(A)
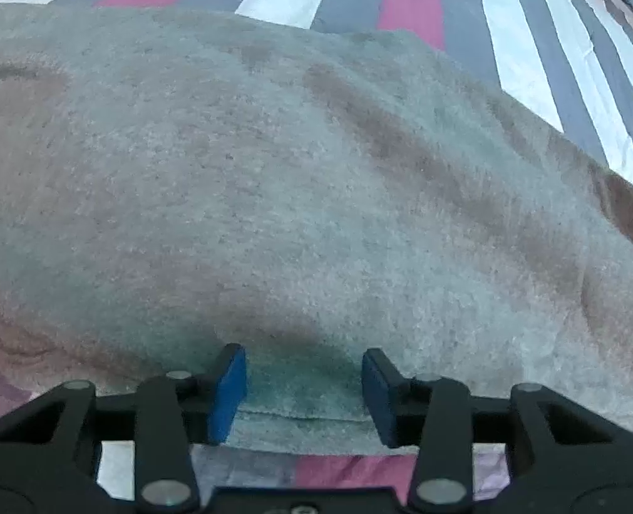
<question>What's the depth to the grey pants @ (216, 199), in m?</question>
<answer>0.193 m</answer>
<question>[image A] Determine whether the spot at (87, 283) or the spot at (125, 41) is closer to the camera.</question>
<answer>the spot at (87, 283)</answer>
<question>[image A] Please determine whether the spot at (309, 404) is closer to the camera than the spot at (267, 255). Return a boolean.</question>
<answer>true</answer>
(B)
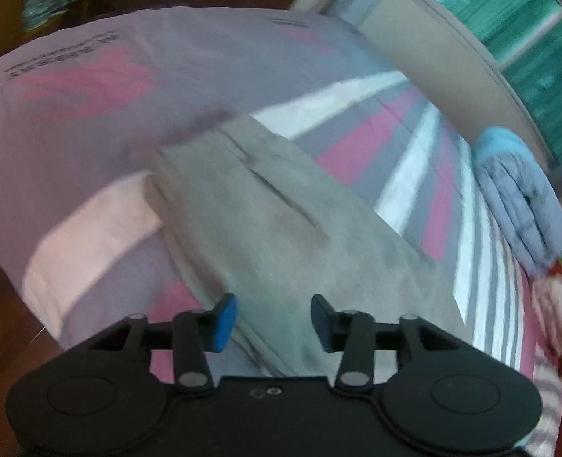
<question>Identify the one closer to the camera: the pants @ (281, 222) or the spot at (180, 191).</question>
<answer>the spot at (180, 191)</answer>
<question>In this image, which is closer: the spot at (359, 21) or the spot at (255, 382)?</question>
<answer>the spot at (255, 382)</answer>
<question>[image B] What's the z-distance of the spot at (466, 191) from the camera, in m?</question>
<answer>0.633 m</answer>
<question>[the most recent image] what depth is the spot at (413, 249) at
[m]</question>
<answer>0.333 m</answer>
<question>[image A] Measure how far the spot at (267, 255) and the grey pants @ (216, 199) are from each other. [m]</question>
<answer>0.033 m</answer>
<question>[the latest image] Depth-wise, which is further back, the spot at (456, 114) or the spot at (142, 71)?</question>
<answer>the spot at (456, 114)</answer>
